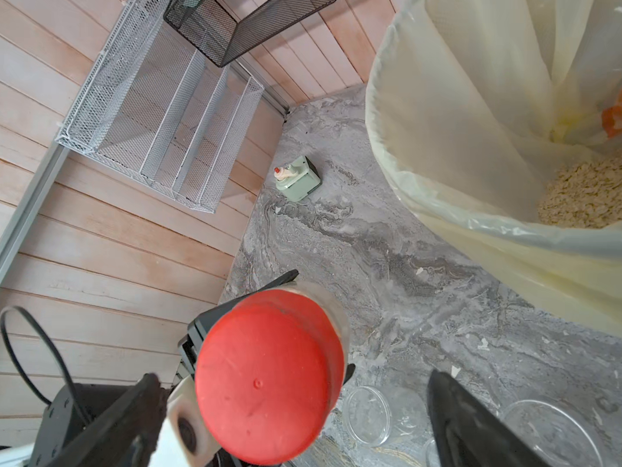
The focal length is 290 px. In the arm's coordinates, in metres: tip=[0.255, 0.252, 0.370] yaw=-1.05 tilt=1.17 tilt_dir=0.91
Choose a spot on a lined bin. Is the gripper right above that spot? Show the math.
Lined bin: at (394, 102)
Where the gripper would land: (514, 412)
Error right in the image ≈ 0.027 m (measured in the arm's xy plane; from this camera angle, the point appears left of the landing spot)
Error up in the image ≈ 0.196 m
Image right, in the arm's axes = (cos(yaw), sin(yaw)) = (cos(-1.05), sin(-1.05)) = (0.498, -0.867)
Image up, in the arm's axes = (-sin(yaw), cos(yaw)) = (0.867, 0.498)
Move = error right × image right + error up × image up = 0.027 × (0.498, -0.867) + 0.196 × (0.867, 0.498) = (0.183, 0.074) m
Goal = tip + move = (0.255, 0.252) + (0.183, 0.074) = (0.438, 0.326) m
Distance to move = √(0.183² + 0.074²) = 0.197 m
Lined up (within 0.02 m)? 0.197 ≥ 0.02, so no
